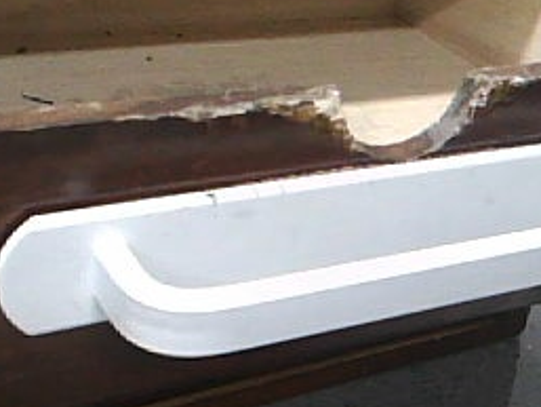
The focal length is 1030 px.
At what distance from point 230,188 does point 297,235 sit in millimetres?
20

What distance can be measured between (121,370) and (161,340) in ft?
0.126

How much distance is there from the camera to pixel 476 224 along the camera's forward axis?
0.273 metres

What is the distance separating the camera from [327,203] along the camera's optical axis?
0.248 meters

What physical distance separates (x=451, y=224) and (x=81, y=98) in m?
0.184

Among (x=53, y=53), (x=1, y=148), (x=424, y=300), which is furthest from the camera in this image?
(x=53, y=53)

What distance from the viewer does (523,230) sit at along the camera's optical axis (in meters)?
0.283

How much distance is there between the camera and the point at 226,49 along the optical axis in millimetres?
470

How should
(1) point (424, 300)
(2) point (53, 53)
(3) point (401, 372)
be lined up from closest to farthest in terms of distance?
(1) point (424, 300), (2) point (53, 53), (3) point (401, 372)

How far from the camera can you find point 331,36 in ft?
1.667

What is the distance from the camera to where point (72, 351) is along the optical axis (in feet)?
0.819

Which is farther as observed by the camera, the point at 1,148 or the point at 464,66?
the point at 464,66

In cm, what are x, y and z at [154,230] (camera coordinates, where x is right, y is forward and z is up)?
(-2.6, 23.4, -0.6)

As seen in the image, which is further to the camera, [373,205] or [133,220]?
[373,205]

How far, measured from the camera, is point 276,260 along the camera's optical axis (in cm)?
24.9

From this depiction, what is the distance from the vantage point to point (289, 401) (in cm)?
45.7

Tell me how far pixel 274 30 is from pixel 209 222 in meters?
0.279

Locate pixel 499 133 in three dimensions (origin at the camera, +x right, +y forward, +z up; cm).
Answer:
(6.2, 27.8, 1.9)

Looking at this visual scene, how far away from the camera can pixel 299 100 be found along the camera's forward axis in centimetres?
24.8

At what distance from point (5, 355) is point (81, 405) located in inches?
1.02

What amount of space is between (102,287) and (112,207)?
1.8 centimetres

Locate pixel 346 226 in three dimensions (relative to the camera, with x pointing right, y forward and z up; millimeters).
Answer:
(19, 254, -6)

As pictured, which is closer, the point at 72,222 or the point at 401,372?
the point at 72,222
